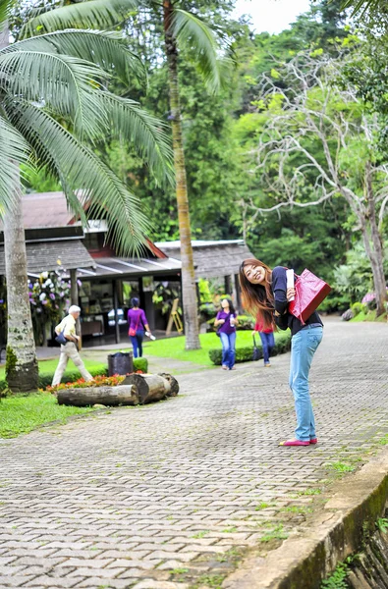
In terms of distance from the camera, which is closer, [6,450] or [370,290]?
[6,450]

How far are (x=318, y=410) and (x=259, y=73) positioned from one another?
42.8 m

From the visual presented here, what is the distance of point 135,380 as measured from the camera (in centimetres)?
1376

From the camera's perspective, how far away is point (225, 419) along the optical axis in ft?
36.1

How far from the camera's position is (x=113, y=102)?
15.3 meters

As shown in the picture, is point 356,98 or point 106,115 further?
point 356,98

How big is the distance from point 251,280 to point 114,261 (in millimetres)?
25879

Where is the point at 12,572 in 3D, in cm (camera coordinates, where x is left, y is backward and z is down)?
(99, -466, 151)

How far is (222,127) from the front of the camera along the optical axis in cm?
4309

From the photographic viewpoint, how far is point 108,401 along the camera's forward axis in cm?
1372

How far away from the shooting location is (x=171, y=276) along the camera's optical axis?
3841 cm

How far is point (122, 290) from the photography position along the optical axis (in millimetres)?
35344

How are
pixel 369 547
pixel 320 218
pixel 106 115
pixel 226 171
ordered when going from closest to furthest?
pixel 369 547
pixel 106 115
pixel 226 171
pixel 320 218

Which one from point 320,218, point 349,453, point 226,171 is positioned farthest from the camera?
point 320,218

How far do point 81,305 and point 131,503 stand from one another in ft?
87.7

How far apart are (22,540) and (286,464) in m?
2.74

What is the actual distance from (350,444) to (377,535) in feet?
7.55

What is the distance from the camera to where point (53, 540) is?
5.29m

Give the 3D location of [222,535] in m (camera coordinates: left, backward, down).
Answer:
(-0.17, -5.11, 1.44)

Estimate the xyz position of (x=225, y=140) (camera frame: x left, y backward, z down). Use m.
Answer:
(-1.59, -43.56, -7.80)

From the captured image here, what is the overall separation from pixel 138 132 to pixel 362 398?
21.2 ft

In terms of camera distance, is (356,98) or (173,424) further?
(356,98)

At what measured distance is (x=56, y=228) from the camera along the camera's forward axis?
28641mm
